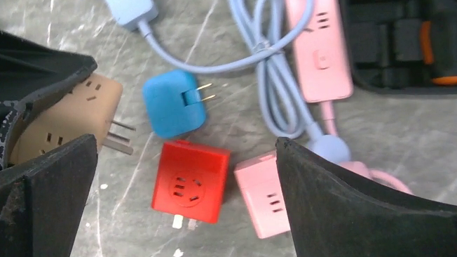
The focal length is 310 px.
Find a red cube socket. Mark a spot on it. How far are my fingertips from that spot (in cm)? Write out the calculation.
Where the fingertips would meet: pixel (184, 142), depth: about 14.9 cm
Red cube socket: pixel (193, 163), depth: about 26.0 cm
Forward = object depth - fingertip depth = 26.0 - 14.9 = 11.1 cm
Right of the fingertips: about 0.4 cm
Down from the fingertips: about 3.2 cm
Straight-line distance = sqrt(forward^2 + right^2 + down^2) = sqrt(11.1^2 + 0.4^2 + 3.2^2) = 11.6 cm
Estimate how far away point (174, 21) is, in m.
0.335
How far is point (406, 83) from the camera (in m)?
0.272
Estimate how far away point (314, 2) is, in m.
0.280
